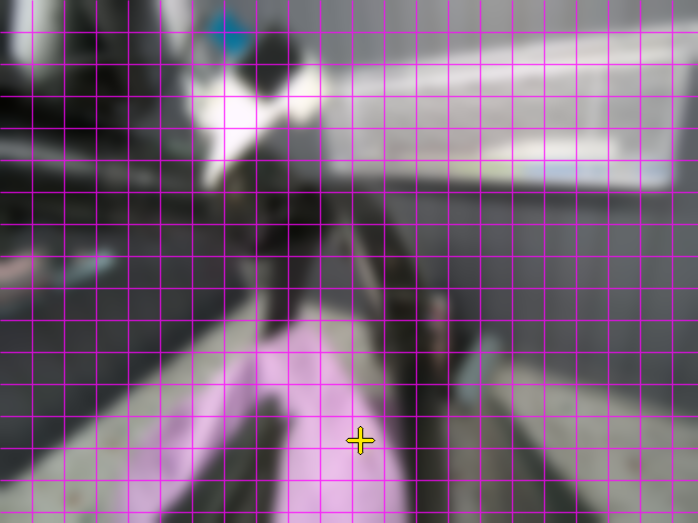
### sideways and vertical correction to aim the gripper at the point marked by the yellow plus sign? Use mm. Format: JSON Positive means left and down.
{"left_mm": 17, "down_mm": 149}

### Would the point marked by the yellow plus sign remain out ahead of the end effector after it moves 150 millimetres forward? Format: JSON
{"answer": false}

